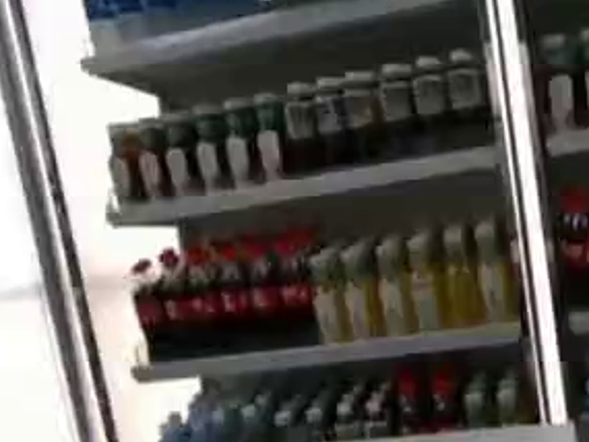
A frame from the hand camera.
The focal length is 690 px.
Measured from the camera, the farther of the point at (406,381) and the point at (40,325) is the point at (40,325).
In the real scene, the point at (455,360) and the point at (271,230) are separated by 0.60 metres, point to point.
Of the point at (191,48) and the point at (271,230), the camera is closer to the point at (191,48).
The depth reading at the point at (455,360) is 1.55 metres.
